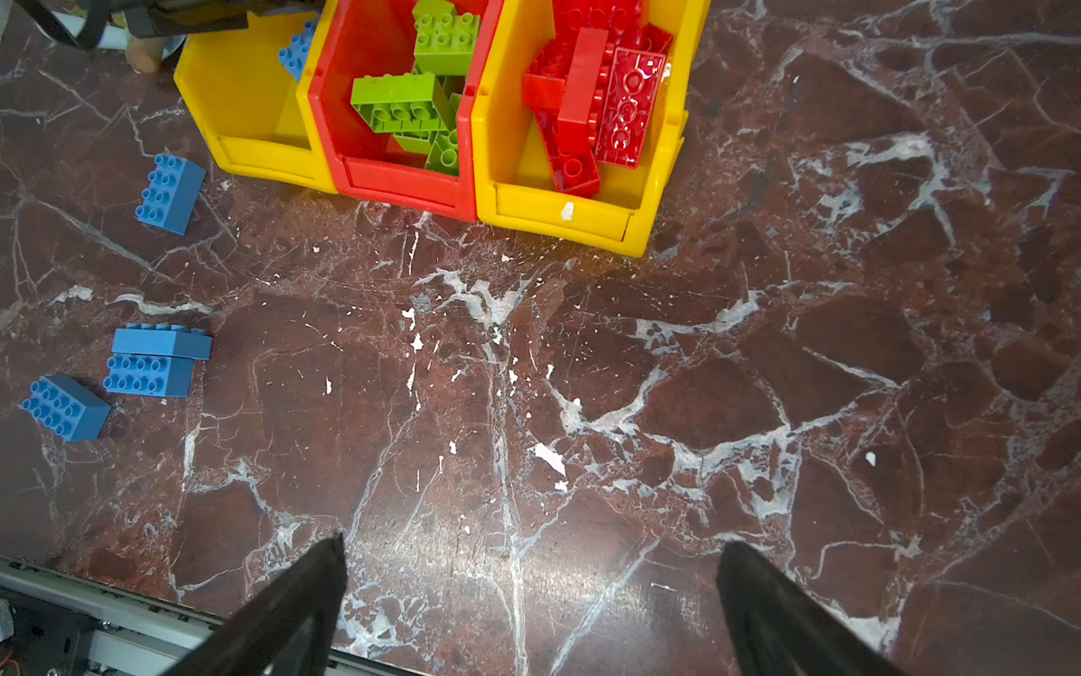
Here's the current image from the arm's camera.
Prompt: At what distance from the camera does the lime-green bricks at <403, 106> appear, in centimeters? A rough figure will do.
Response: Around 28 centimeters

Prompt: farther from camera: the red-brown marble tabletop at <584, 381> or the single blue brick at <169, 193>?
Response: The single blue brick

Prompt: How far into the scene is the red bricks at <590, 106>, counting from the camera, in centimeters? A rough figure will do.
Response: Around 24 centimeters

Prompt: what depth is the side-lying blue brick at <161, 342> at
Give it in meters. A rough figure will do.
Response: Around 0.31 meters

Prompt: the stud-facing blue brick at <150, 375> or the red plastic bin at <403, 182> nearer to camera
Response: The red plastic bin

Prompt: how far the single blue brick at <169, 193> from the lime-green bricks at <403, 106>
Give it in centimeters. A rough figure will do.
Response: Around 25 centimeters

